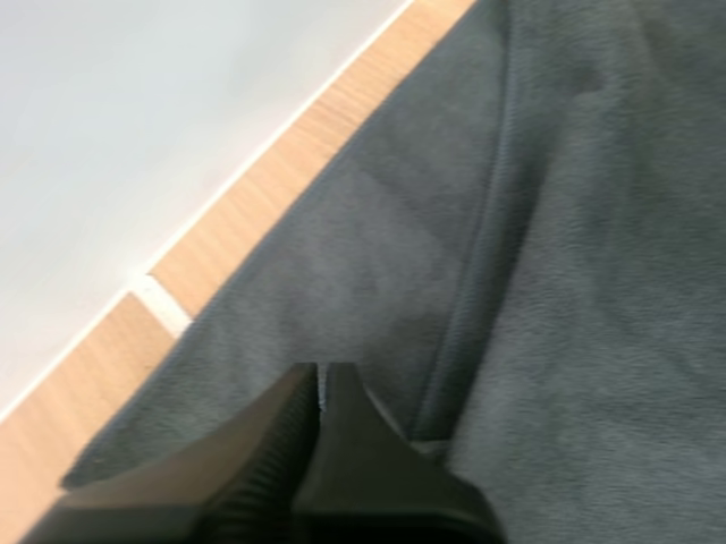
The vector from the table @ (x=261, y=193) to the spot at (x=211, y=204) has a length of 2.7 centimetres.
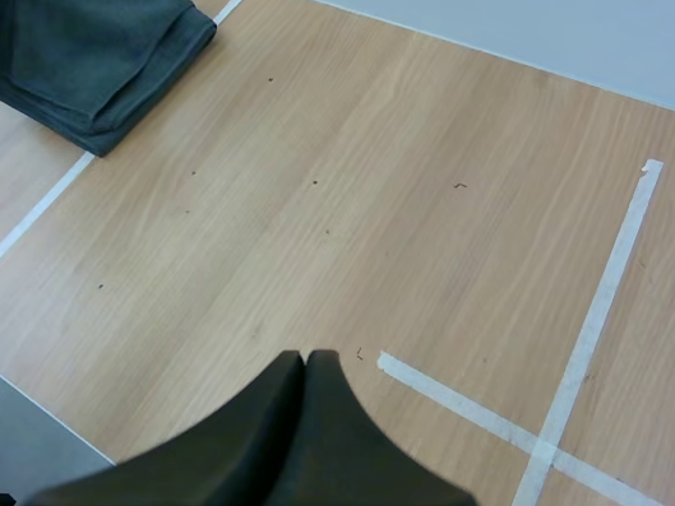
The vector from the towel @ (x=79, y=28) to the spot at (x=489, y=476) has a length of 52.5 centimetres.
